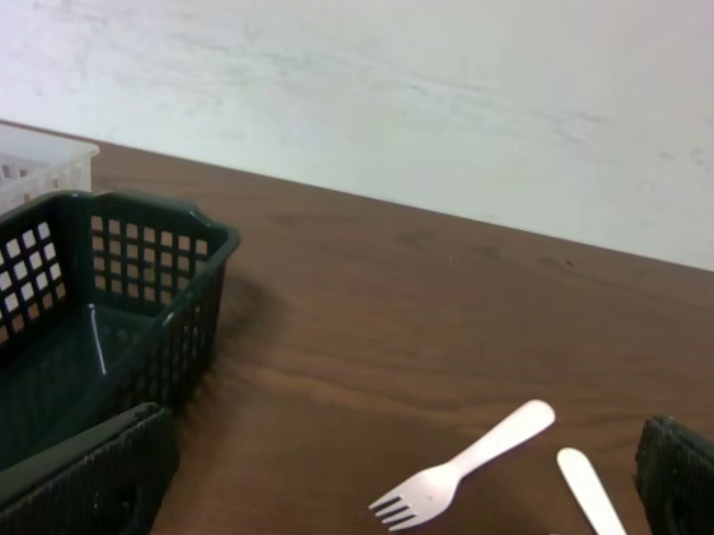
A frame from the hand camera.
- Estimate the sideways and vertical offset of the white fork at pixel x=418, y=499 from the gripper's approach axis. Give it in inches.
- 0.3 in right / 6.2 in down.
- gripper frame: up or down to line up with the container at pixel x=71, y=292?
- Down.
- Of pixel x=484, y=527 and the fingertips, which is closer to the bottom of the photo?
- Pixel x=484, y=527.
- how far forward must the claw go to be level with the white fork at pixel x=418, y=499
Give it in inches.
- Approx. 4.8 in.
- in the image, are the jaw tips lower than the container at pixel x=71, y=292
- Yes.
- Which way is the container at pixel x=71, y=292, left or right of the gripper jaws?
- Left.
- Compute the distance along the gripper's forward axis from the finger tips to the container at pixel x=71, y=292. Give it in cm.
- Approx. 22.6 cm.
